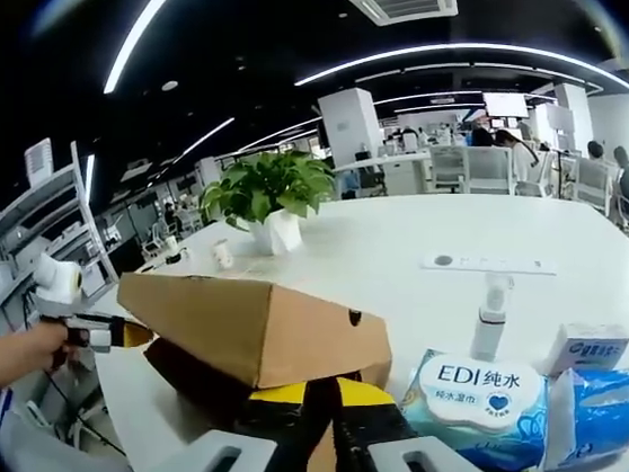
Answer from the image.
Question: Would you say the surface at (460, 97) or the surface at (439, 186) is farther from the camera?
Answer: the surface at (460, 97)

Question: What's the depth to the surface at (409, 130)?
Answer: 5.0 m

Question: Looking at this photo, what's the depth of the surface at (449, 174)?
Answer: 2.6 m

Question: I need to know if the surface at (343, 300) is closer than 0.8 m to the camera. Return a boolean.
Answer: true

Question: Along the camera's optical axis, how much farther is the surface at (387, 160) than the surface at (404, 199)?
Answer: 2.1 m

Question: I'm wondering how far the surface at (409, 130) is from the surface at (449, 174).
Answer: 3.0 m

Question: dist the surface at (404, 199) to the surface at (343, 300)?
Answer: 0.7 m

